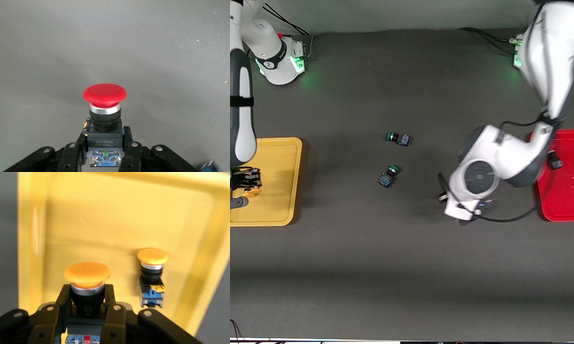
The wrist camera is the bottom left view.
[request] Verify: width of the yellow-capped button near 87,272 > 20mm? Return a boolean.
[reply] true
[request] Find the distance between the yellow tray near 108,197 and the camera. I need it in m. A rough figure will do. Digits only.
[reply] 0.24
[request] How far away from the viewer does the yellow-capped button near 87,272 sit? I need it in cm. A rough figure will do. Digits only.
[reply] 15
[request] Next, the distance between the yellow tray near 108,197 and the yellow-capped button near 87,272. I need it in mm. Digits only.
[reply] 123
